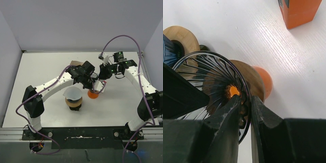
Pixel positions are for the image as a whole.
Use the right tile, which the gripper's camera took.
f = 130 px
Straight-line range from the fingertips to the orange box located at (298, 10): 17.4 cm.
